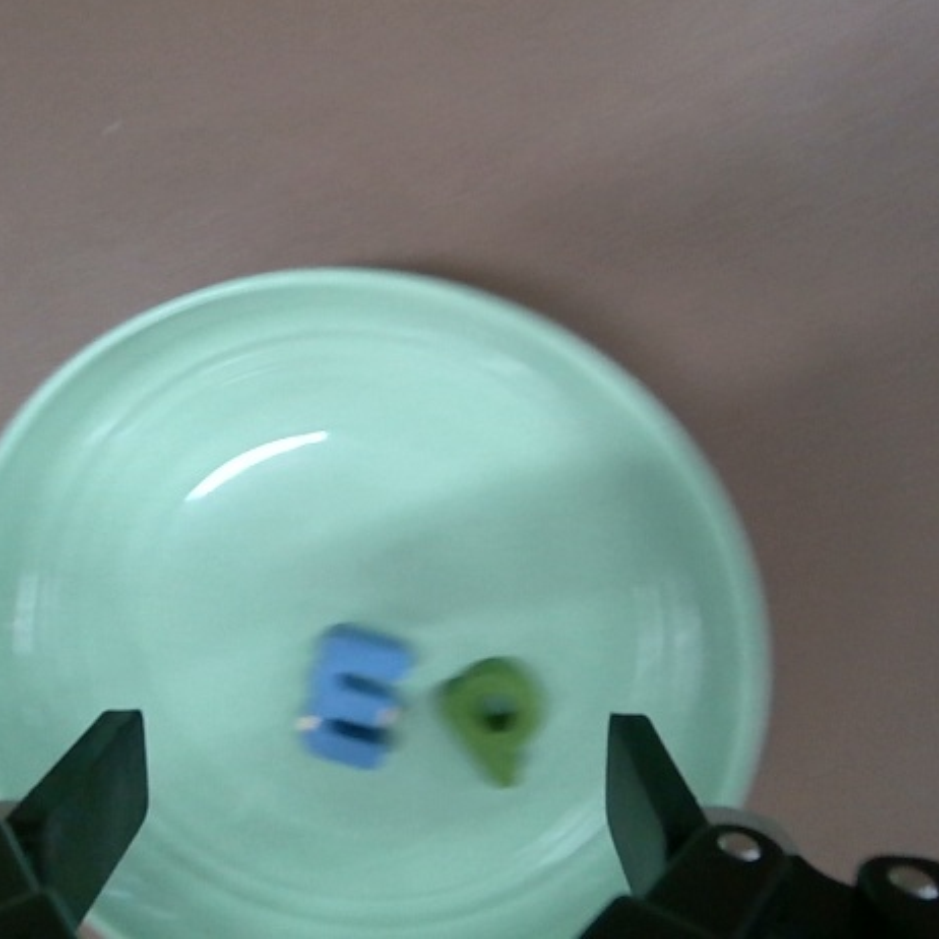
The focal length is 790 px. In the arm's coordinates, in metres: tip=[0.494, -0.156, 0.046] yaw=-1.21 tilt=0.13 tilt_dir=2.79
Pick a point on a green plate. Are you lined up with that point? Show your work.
Green plate: at (289, 456)
Where the gripper would land: (399, 668)
Offset right in the picture: about -0.027 m
Offset up in the picture: about 0.055 m
Picture right, in the arm's axes = (cos(yaw), sin(yaw)) = (cos(-1.21), sin(-1.21)) = (0.353, -0.936)
Picture up, in the arm's axes = (-sin(yaw), cos(yaw)) = (0.936, 0.353)
Move = offset right * picture right + offset up * picture up = -0.027 * (0.353, -0.936) + 0.055 * (0.936, 0.353) = (0.042, 0.045) m
New position = tip + move = (0.494, -0.156) + (0.042, 0.045) = (0.536, -0.111) m
Length of the move = sqrt(0.042^2 + 0.045^2) = 0.062 m
Lined up (within 0.02 m)? 0.062 >= 0.02, so no
